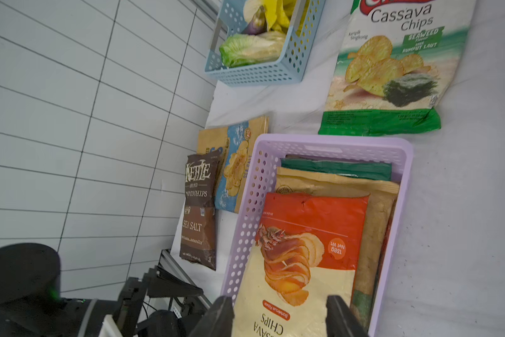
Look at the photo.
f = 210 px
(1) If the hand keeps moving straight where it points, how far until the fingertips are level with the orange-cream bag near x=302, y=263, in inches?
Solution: 6.7 inches or so.
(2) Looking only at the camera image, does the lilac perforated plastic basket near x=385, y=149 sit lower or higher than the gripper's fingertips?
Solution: The lilac perforated plastic basket near x=385, y=149 is higher in the camera image.
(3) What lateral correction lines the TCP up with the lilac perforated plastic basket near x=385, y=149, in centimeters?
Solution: 13.2 centimeters to the right, approximately.
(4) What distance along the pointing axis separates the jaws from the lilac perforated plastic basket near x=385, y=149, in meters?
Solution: Estimated 0.192 meters.
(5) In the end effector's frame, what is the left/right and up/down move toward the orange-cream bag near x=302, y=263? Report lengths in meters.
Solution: Move 0.034 meters to the right and 0.146 meters down.
